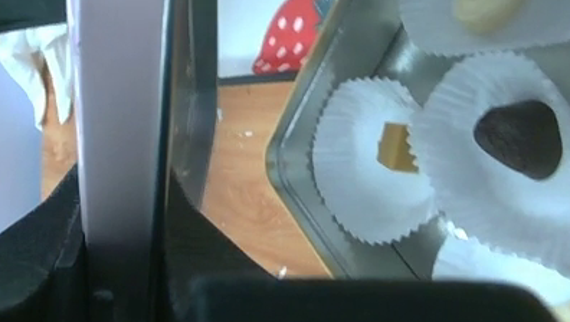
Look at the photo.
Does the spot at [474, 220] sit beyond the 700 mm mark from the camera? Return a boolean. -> false
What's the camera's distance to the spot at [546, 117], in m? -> 0.272 m
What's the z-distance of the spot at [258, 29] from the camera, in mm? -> 439 mm
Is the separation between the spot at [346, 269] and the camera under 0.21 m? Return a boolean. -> false
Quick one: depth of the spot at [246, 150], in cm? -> 46.2 cm
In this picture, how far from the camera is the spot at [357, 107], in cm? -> 33.2 cm
